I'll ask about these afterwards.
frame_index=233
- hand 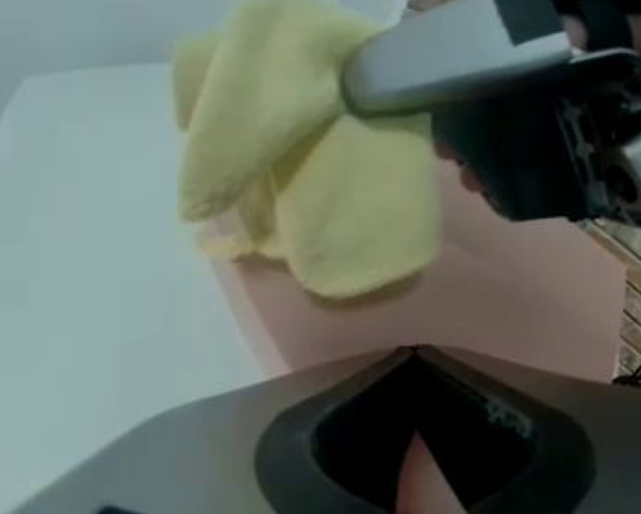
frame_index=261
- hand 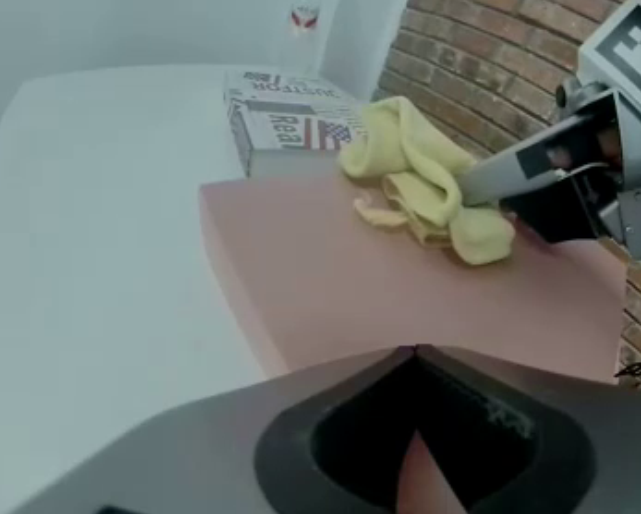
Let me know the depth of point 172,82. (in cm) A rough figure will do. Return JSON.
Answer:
{"answer_cm": 41}
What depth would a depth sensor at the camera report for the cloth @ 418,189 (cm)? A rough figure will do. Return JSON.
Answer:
{"answer_cm": 17}
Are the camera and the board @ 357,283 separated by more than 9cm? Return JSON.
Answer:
{"answer": true}
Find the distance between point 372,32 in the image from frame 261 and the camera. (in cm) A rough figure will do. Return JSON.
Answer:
{"answer_cm": 58}
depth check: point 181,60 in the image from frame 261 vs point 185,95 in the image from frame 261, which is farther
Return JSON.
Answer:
{"answer": "point 181,60 in the image from frame 261"}
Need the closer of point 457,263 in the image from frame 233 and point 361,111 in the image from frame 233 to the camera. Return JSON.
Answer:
{"answer": "point 361,111 in the image from frame 233"}
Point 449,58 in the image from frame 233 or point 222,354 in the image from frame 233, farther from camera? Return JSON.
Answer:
{"answer": "point 222,354 in the image from frame 233"}
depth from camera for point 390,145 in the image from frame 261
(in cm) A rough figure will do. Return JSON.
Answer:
{"answer_cm": 17}
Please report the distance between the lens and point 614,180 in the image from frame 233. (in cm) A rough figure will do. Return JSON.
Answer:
{"answer_cm": 8}
